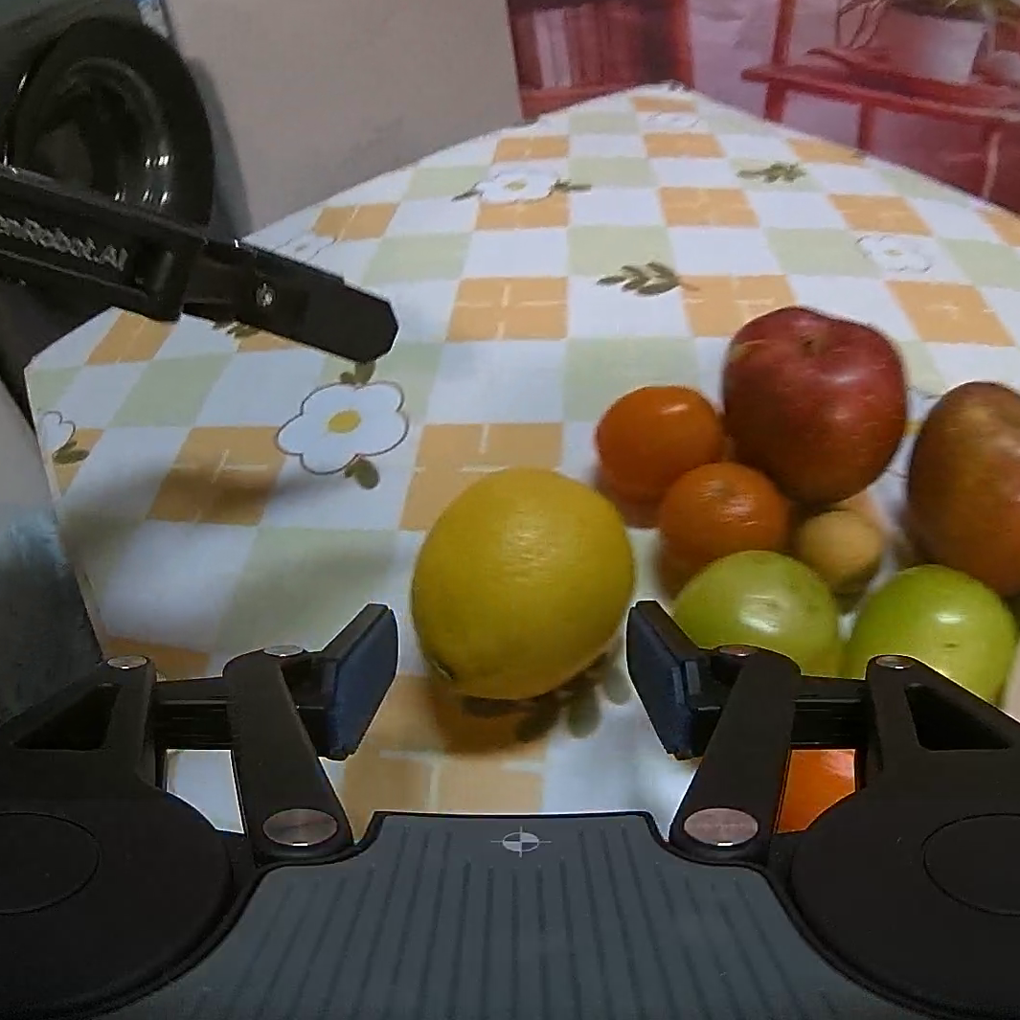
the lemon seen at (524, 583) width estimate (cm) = 4.8
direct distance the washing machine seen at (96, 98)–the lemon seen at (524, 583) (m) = 1.202
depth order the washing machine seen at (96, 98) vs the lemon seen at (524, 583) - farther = washing machine
